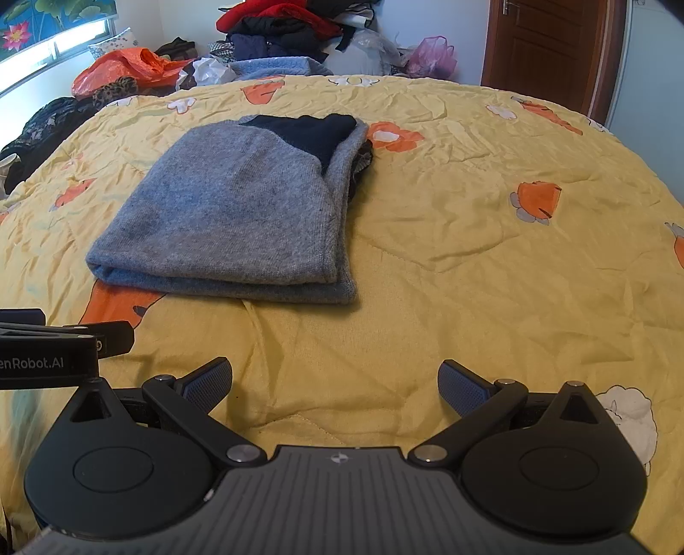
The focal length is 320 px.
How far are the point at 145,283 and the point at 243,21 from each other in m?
1.80

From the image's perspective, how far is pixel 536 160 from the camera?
12.88 inches

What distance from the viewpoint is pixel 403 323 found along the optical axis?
0.592 feet

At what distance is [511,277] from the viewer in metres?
0.20

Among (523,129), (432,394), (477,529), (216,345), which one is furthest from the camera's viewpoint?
(523,129)

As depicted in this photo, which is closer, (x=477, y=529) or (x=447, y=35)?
(x=477, y=529)

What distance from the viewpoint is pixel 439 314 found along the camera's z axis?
0.601 feet

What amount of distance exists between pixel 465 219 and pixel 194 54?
111.12 inches

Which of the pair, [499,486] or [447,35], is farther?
[447,35]

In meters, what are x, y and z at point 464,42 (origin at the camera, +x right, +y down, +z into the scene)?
(0.873, -1.677, 1.583)

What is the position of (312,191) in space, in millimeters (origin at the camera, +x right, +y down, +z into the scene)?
(-17, -63, 205)

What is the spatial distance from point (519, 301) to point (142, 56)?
1.22 m

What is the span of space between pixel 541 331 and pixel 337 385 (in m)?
0.13

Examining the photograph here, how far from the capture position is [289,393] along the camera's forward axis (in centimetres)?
15.4

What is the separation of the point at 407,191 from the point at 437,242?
0.228ft

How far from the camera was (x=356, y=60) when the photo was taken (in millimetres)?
1444

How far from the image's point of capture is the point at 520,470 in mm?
46

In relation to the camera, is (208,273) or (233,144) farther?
(233,144)

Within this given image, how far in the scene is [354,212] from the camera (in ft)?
0.82

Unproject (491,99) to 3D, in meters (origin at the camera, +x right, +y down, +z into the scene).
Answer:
(0.310, -0.377, 0.506)

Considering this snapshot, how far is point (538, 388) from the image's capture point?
0.476ft

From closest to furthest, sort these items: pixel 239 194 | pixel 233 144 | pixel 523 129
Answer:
pixel 239 194, pixel 233 144, pixel 523 129

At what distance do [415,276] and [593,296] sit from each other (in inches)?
5.65
